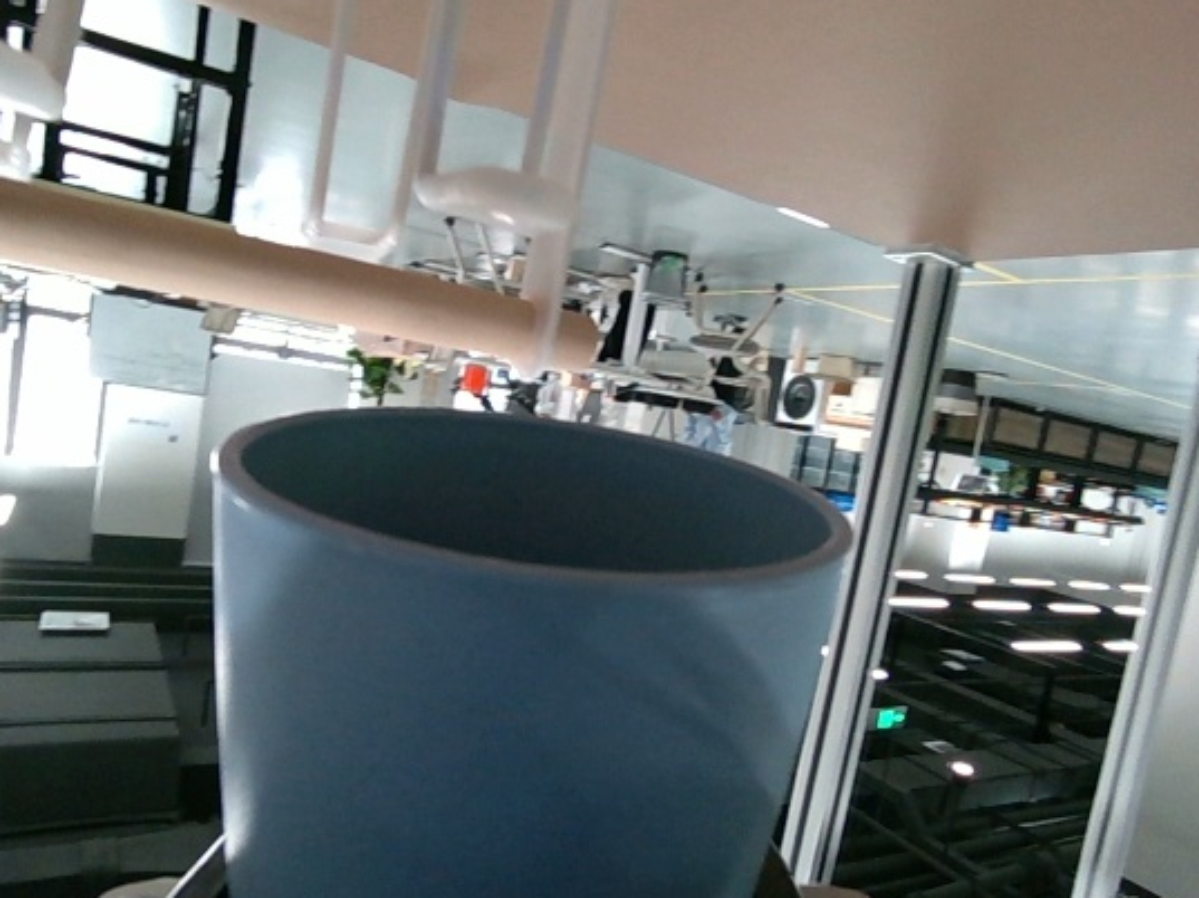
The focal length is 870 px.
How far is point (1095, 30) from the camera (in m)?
0.338
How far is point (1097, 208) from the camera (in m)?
0.566
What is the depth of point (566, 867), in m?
0.084
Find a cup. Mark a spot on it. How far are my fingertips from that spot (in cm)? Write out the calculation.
Where the fingertips would meet: pixel (506, 814), depth ≈ 16.4 cm
Cup: pixel (507, 724), depth ≈ 7.9 cm
Ahead = object depth − fingertip depth = 7.9 − 16.4 = -8.5 cm
Right of the fingertips ≈ 0.6 cm
Down from the fingertips ≈ -4.1 cm
Total distance = √(ahead² + right² + down²) = √((-8.5)² + 0.6² + (-4.1)²) = 9.5 cm
